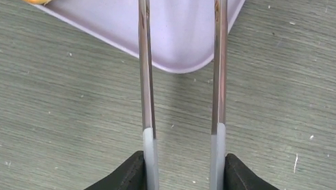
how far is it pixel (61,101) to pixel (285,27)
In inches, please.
That's roughly 7.6 in.
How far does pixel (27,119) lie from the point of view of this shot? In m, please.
Its depth is about 0.263 m.
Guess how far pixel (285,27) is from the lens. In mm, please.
It's roughly 227 mm from the lens.
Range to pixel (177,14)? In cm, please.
Roughly 23.6 cm.
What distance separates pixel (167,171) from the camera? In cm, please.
24.8 cm from the camera.
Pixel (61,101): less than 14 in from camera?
yes
